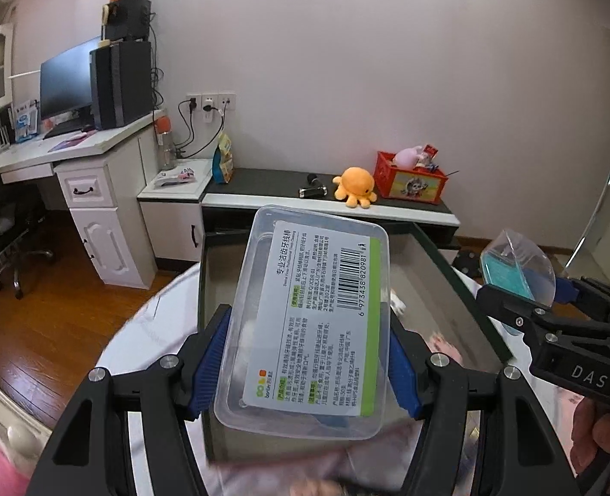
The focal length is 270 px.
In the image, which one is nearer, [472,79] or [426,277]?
[426,277]

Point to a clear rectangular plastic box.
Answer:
(308, 322)

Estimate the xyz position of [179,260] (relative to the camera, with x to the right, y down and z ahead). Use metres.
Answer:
(-0.613, 0.062, 1.193)

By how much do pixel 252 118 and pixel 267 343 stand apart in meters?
1.268

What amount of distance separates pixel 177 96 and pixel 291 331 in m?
1.365

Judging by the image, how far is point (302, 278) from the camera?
0.315 ft

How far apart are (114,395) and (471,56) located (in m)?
1.644

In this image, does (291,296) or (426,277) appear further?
(426,277)

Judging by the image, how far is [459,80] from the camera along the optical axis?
3.292ft

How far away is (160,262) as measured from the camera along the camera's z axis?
120.0 centimetres

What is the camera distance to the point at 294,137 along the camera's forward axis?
1.218 m

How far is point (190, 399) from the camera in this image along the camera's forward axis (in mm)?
62

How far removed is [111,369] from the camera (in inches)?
7.54

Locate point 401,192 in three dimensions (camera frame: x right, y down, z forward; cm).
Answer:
(46.5, -26.3, 119.0)

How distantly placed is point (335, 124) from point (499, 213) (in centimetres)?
135.8

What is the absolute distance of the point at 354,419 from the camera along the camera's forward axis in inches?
2.97

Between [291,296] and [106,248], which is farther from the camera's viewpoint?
[106,248]

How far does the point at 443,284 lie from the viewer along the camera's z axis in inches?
11.58
